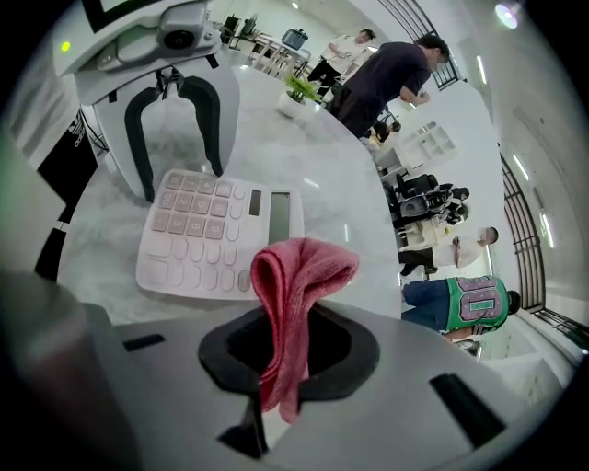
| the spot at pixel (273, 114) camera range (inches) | 9 |
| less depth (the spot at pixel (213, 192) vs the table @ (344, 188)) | spot at pixel (213, 192) |
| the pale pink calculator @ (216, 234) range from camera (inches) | 4 |
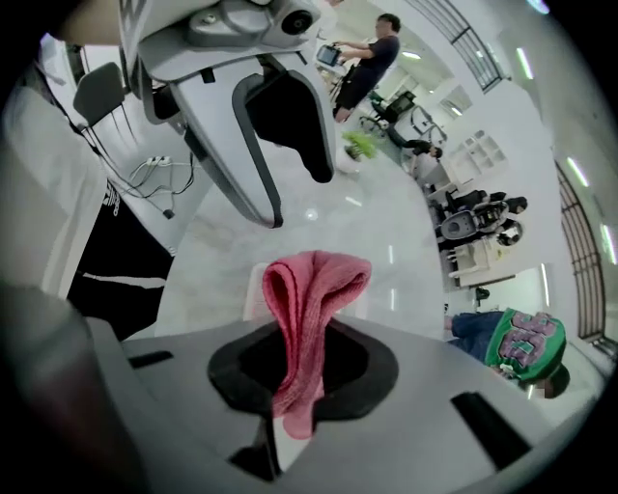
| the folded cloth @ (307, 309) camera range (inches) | 3 |
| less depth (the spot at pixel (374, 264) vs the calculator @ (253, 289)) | calculator @ (253, 289) |
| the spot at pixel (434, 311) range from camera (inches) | 13 |
